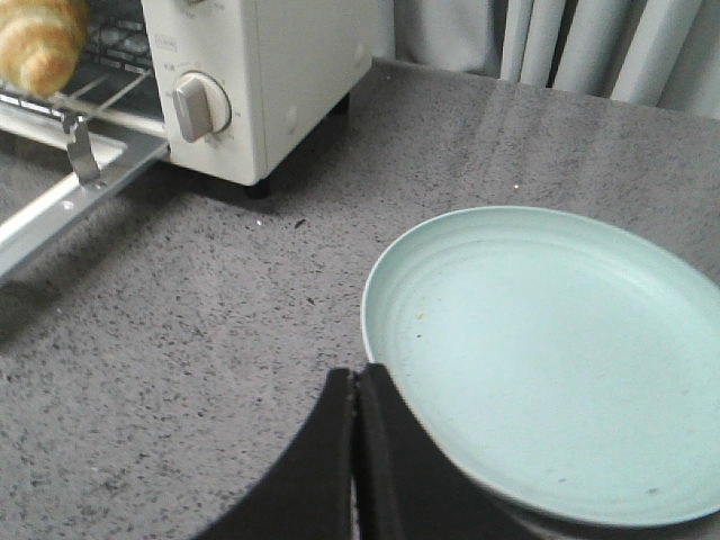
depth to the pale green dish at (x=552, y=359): 0.295 m
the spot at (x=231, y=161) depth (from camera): 0.349 m
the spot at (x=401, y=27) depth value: 0.615 m
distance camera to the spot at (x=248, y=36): 0.294 m
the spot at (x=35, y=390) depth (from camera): 0.269 m
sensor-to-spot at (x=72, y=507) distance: 0.229 m
